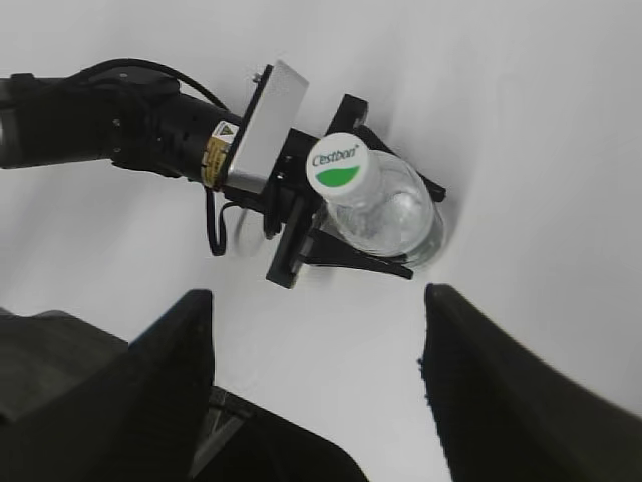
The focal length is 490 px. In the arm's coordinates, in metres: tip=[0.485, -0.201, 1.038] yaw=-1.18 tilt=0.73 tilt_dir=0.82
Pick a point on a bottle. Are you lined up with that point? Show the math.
Bottle: pixel (386, 215)
Going straight down, the gripper lands at: (438, 331)
Offset right in the image ≈ -0.009 m
Offset up in the image ≈ 0.060 m
Image right, in the arm's axes = (cos(yaw), sin(yaw)) = (cos(-1.18), sin(-1.18)) = (0.381, -0.925)
Image up, in the arm's axes = (-sin(yaw), cos(yaw)) = (0.925, 0.381)
Move = offset right × image right + offset up × image up = -0.009 × (0.381, -0.925) + 0.060 × (0.925, 0.381) = (0.052, 0.031) m
Goal = tip + move = (0.485, -0.201) + (0.052, 0.031) = (0.537, -0.170) m
Distance to move = √(0.052² + 0.031²) = 0.061 m
Lined up (within 0.02 m)? 0.061 ≥ 0.02, so no
